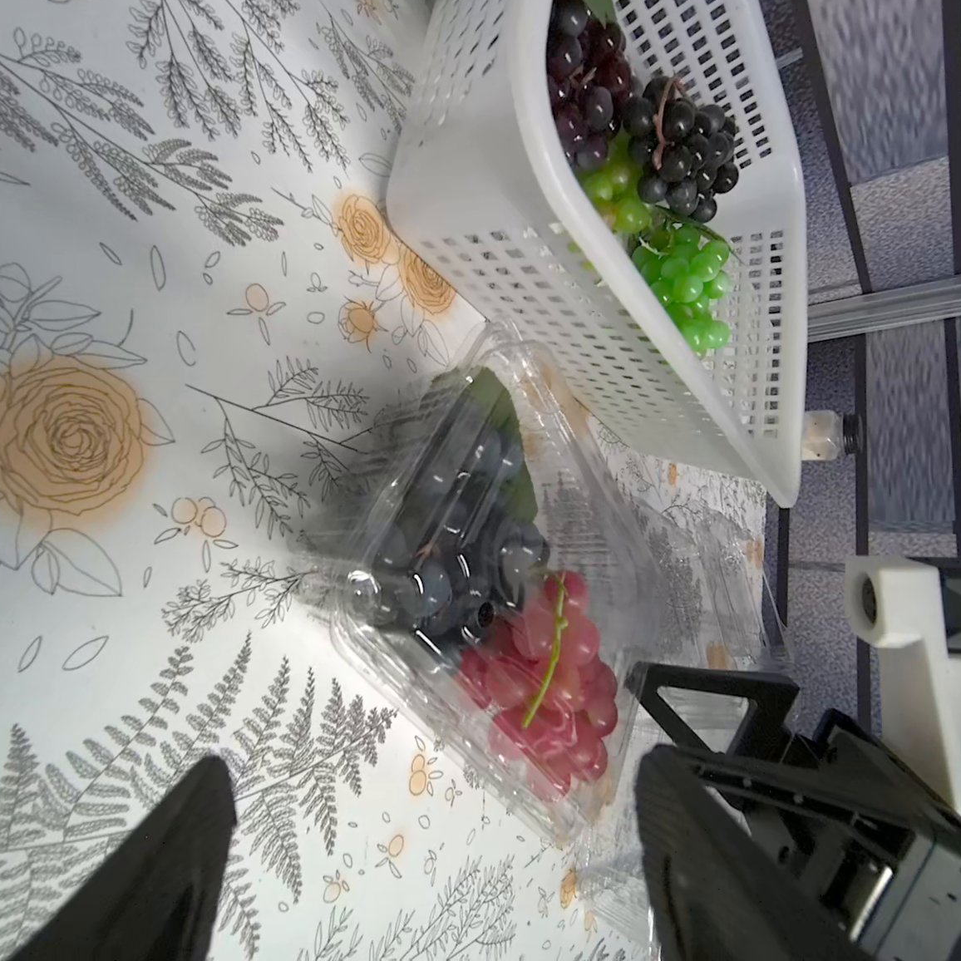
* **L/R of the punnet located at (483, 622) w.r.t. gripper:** right
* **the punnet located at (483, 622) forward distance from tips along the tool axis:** 3.8 in
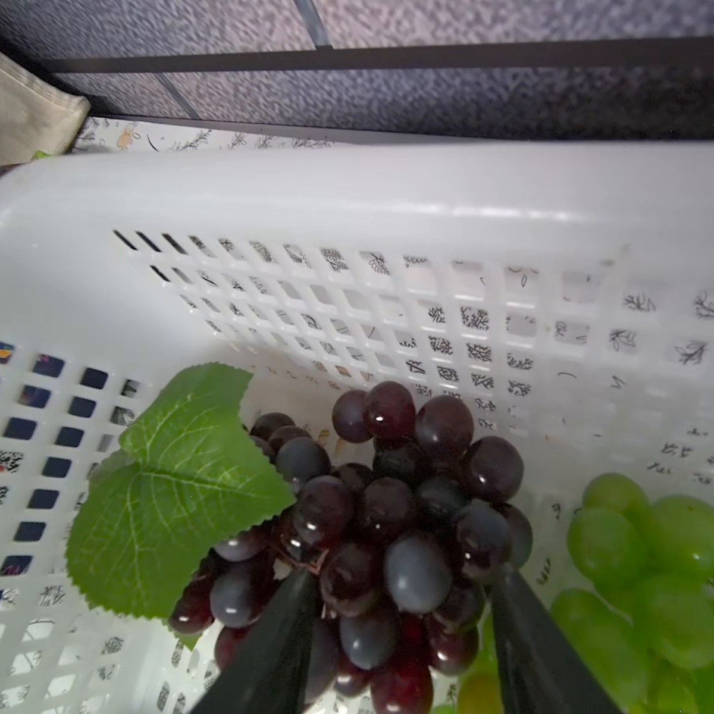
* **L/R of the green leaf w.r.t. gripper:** left
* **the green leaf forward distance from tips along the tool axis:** 1.2 in
